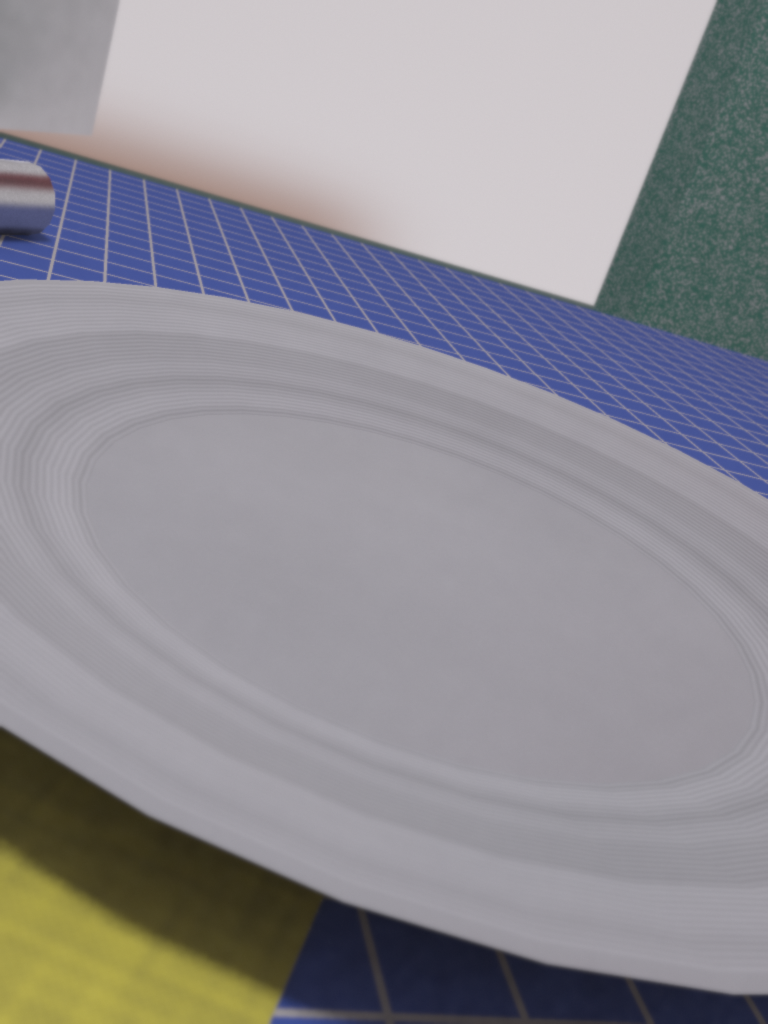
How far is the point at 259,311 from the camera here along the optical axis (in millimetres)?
338

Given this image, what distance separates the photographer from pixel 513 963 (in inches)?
5.66

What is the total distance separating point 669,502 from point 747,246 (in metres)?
1.72

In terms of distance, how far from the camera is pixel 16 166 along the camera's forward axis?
0.39 meters

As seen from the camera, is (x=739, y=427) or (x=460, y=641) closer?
(x=460, y=641)

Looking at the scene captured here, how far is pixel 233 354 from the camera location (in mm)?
312

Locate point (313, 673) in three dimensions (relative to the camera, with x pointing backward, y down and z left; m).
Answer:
(-0.185, 0.028, 0.012)

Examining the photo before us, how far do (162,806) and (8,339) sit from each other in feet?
0.55

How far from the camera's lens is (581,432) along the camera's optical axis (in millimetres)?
343

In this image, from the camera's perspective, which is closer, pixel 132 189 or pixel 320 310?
pixel 320 310

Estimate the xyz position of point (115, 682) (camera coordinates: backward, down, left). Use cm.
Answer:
(-14.9, 2.4, 3.7)

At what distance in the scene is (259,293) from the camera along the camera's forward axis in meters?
0.45

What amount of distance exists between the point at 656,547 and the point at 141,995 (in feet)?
0.69

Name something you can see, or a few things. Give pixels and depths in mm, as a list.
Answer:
- plate (389,626): 209 mm

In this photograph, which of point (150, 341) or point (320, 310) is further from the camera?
point (320, 310)

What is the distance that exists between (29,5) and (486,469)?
14.651ft

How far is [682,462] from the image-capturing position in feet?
1.11

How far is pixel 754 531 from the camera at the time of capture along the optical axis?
12.10 inches
